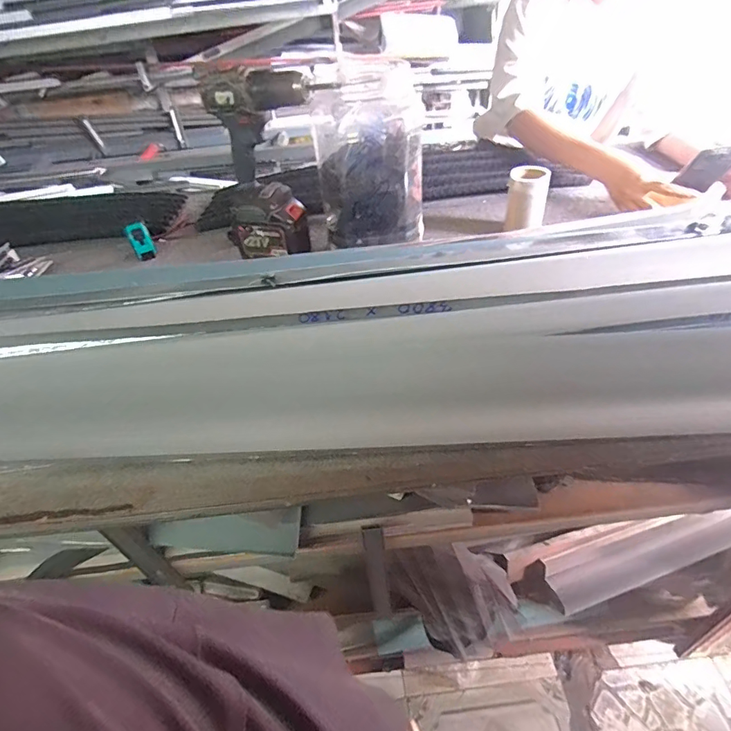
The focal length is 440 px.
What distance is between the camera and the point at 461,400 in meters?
0.476

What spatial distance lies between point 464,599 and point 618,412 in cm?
49.9

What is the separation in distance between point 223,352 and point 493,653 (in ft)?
3.385

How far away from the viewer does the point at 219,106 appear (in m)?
0.621

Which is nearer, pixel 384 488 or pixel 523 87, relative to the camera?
pixel 384 488

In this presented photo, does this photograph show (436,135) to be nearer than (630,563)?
No

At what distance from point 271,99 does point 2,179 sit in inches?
56.19

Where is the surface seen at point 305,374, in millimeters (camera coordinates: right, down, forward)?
(-65, 10, 484)

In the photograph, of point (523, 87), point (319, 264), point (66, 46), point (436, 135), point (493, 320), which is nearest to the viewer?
point (493, 320)

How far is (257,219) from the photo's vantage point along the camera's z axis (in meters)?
0.698

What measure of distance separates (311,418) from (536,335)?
0.899ft

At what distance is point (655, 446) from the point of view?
45.0 centimetres

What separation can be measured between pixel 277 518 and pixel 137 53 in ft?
6.525

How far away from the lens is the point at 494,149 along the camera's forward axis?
1.039m

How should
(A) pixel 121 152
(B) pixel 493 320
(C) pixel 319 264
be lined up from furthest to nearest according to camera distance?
(A) pixel 121 152 → (C) pixel 319 264 → (B) pixel 493 320

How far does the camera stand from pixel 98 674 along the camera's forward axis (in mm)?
136

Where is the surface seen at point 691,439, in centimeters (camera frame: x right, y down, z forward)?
(32.8, 7.5, 44.5)

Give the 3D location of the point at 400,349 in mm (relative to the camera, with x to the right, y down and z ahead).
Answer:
(40, -19, 504)

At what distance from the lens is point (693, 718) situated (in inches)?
42.56

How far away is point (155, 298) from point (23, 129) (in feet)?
5.872

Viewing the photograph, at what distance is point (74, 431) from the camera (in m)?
0.464

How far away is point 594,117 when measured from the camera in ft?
3.491

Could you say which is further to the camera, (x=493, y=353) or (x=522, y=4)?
(x=522, y=4)
